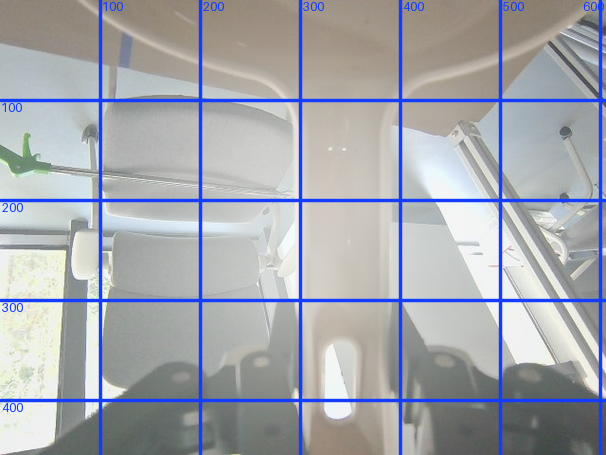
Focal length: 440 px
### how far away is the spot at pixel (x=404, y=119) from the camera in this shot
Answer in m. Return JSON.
{"estimate_m": 0.658}

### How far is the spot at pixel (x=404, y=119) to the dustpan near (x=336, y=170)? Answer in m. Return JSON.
{"estimate_m": 0.556}

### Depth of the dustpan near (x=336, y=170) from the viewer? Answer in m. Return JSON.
{"estimate_m": 0.138}

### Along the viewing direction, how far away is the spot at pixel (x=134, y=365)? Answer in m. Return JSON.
{"estimate_m": 1.071}

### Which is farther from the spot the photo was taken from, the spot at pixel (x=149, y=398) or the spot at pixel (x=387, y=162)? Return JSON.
{"estimate": "spot at pixel (x=387, y=162)"}

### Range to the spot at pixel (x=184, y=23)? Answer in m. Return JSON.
{"estimate_m": 0.157}

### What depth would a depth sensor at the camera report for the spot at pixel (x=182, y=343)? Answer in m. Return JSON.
{"estimate_m": 1.143}

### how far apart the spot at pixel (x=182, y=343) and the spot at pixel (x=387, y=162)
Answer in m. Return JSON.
{"estimate_m": 1.111}

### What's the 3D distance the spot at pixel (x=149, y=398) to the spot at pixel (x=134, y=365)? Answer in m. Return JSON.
{"estimate_m": 1.096}

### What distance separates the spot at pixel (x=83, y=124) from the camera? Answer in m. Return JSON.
{"estimate_m": 1.394}

